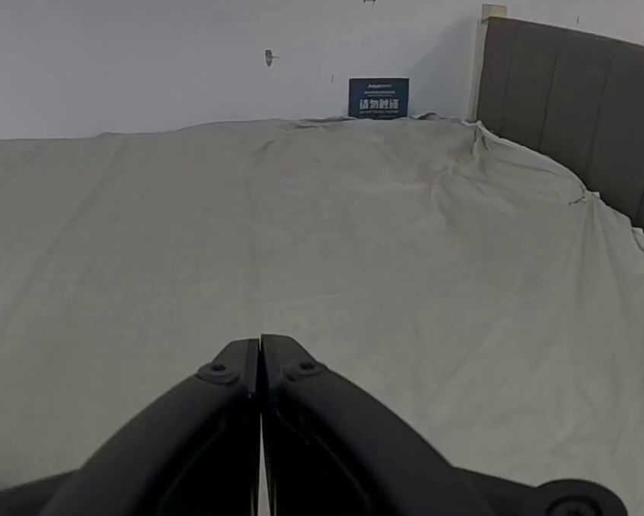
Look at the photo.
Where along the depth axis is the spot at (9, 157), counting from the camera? That's 0.839 m.
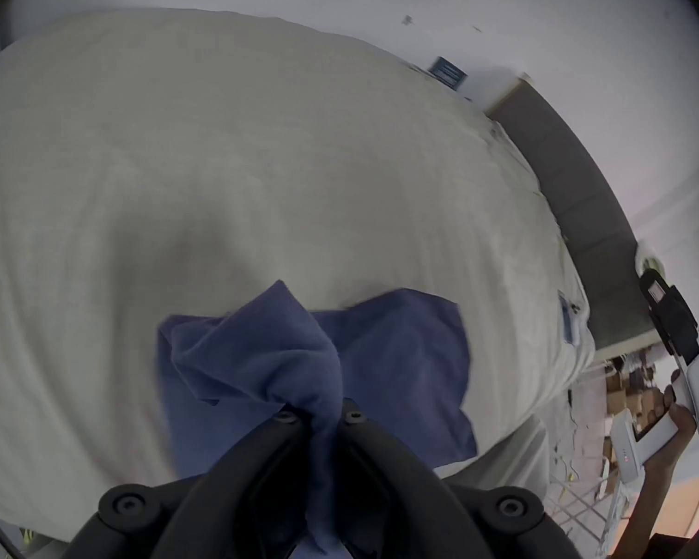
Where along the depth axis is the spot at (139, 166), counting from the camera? That's 0.201 m.
